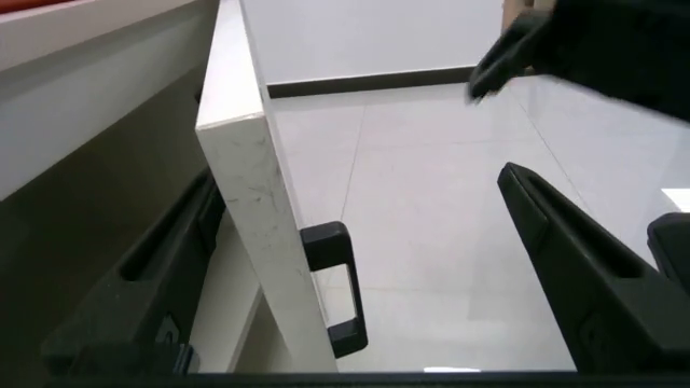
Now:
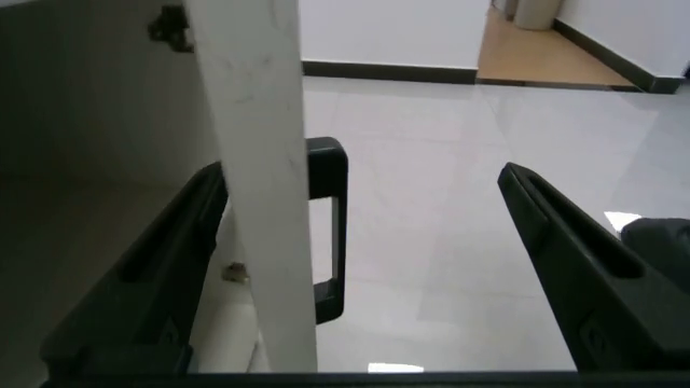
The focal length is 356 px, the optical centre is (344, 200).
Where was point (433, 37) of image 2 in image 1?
[452, 38]
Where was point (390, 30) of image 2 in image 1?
[408, 38]
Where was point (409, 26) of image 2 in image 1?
[426, 31]
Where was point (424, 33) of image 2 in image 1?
[442, 36]
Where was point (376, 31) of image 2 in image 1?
[395, 41]
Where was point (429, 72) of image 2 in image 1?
[452, 73]
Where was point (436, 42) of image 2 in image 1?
[455, 42]
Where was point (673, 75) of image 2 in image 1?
out of view
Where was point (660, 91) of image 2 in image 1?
out of view
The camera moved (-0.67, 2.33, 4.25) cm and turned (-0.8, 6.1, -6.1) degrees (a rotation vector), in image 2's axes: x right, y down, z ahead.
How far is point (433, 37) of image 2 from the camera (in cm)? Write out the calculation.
In image 1: (452, 38)
Lens distortion: small
Without the rotation = (452, 38) rotated by (0.8, -6.1, 6.1) degrees = (429, 47)
Parallax in y = 47 − 37 = 10 px
Pixels from centre = 47 − 200 = -153 px
Depth = (focal length × move down − pixels from centre × move ahead) ÷ parallax = (356 × 2.33 − (-153) × 4.25) ÷ 10 = (829.48 − (-650.25)) ÷ 10 = 1479.73 ÷ 10 = 148.0 cm
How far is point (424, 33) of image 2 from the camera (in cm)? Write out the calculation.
In image 1: (442, 36)
Lens distortion: small
Without the rotation = (442, 36) rotated by (0.8, -6.1, 6.1) degrees = (419, 43)
Parallax in y = 43 − 33 = 10 px
Pixels from centre = 43 − 200 = -157 px
Depth = (focal length × move down − pixels from centre × move ahead) ÷ parallax = (356 × 2.33 − (-157) × 4.25) ÷ 10 = (829.48 − (-667.25)) ÷ 10 = 1496.73 ÷ 10 = 149.7 cm
